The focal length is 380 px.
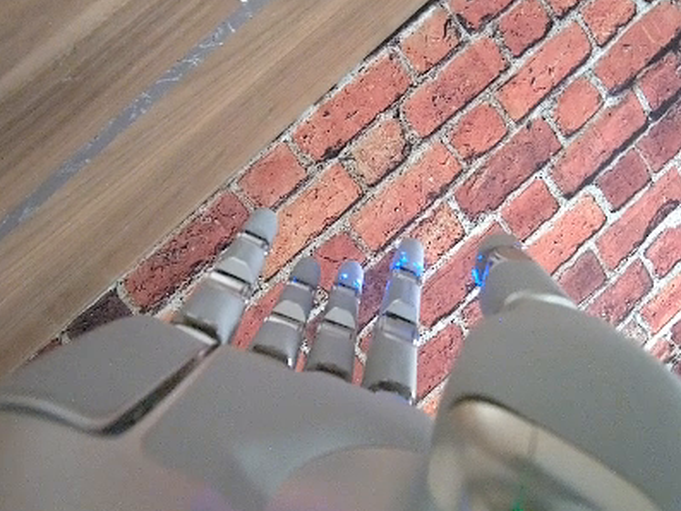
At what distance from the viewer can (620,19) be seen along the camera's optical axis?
1.981 feet

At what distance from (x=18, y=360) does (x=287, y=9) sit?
502 mm

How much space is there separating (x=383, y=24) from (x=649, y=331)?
615 millimetres

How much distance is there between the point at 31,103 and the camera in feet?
0.730

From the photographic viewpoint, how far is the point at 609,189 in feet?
1.951

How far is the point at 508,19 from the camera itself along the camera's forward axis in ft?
1.925

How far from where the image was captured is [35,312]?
1.401 feet

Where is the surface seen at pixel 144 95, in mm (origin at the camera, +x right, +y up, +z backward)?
(-136, 103, -285)

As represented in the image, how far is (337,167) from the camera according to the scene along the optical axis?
1.833 ft

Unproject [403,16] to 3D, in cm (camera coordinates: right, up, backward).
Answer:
(9.0, 30.5, -54.6)

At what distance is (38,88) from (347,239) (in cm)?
38.4

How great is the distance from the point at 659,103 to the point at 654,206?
154 mm

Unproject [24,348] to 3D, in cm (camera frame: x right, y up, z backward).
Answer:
(-38.1, -10.6, -47.9)

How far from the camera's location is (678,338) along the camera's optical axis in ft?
2.020

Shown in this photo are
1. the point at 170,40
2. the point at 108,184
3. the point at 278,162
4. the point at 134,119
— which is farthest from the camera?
the point at 278,162

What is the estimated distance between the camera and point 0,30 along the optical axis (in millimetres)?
183

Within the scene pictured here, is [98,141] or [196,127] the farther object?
[196,127]

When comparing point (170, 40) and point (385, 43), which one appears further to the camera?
point (385, 43)

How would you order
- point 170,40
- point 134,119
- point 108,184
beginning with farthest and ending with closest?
point 108,184
point 134,119
point 170,40

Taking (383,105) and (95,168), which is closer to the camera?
(95,168)

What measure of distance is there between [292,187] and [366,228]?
11.8cm

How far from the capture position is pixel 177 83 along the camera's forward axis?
30.0 centimetres

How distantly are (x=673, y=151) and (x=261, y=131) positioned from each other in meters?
0.657
